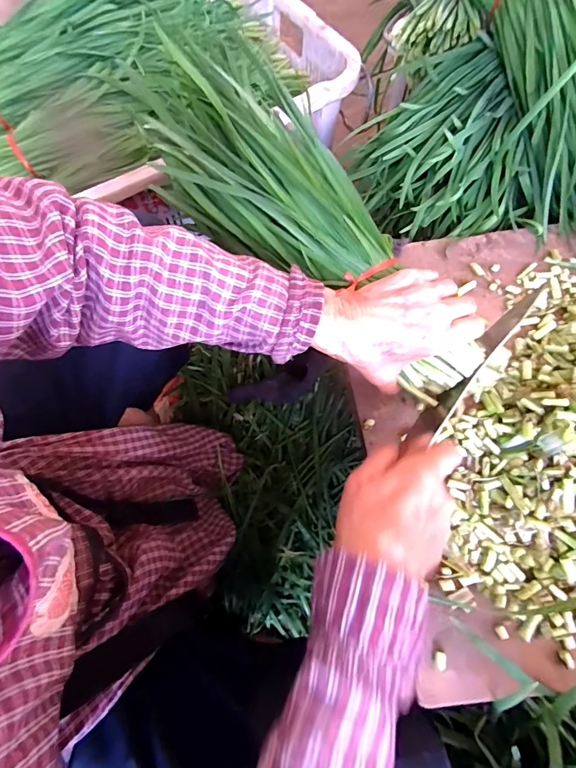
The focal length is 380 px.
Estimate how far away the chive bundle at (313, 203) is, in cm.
35.0
